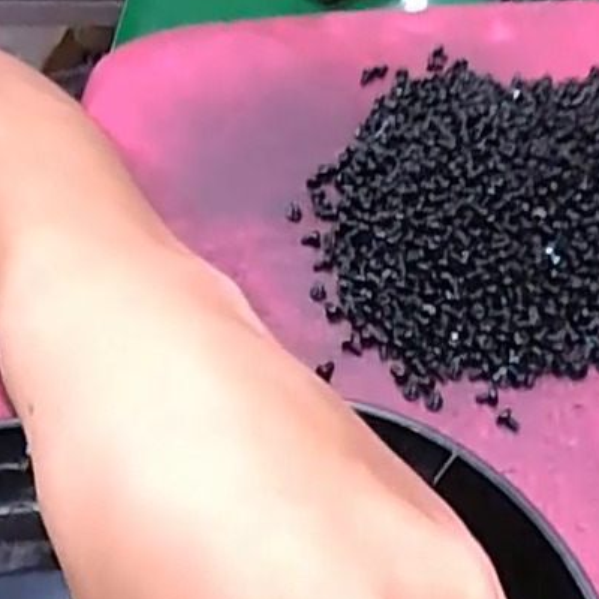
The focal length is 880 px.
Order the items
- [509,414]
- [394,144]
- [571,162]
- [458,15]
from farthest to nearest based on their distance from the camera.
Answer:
[458,15] → [394,144] → [571,162] → [509,414]

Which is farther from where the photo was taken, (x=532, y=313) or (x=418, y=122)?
(x=418, y=122)

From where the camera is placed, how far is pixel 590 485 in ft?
0.769

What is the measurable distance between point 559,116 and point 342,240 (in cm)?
8.3

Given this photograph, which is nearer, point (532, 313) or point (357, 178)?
point (532, 313)

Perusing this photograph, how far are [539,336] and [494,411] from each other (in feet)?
0.086

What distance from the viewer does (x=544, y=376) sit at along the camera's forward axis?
0.831 ft

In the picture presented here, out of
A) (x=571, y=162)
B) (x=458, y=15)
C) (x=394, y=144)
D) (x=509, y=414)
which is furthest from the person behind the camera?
(x=458, y=15)

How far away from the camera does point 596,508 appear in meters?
0.231

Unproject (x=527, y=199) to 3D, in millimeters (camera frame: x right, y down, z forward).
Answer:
(71, -31, 271)

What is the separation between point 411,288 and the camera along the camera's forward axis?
0.874 ft

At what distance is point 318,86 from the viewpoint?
0.330m

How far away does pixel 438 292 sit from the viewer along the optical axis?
264 millimetres

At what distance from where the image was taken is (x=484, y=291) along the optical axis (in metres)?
0.261

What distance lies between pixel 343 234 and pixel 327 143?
0.045 m

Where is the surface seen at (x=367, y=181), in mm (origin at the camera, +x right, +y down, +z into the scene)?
(23, -40, 295)

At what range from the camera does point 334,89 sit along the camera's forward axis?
0.329m

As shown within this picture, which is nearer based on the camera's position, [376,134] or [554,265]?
[554,265]

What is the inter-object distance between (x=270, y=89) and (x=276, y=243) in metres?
0.073

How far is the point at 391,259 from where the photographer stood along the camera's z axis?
0.273 metres

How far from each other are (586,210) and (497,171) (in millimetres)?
30

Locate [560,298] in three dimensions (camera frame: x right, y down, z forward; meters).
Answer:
(0.078, 0.000, 0.262)

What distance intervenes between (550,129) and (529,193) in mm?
27
